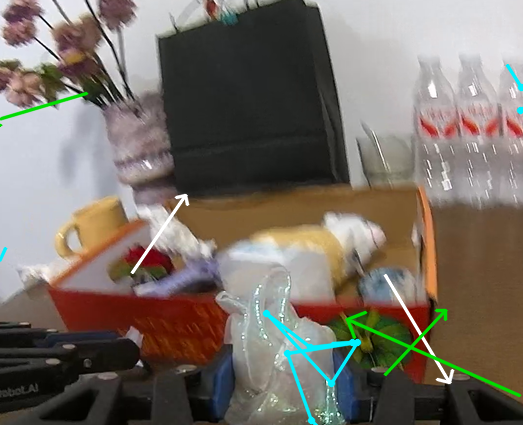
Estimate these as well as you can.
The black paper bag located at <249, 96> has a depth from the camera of 493 millimeters.
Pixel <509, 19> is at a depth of 394 millimeters.
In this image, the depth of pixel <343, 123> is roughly 563 millimeters.
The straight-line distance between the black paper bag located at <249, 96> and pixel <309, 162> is 126 millimeters.
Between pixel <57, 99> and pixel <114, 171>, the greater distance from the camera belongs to pixel <114, 171>.
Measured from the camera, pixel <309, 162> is 484 millimeters away.
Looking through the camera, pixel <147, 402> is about 79 millimeters away.
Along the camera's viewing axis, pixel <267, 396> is 109 millimeters out.
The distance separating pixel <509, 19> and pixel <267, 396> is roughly 587 millimeters.
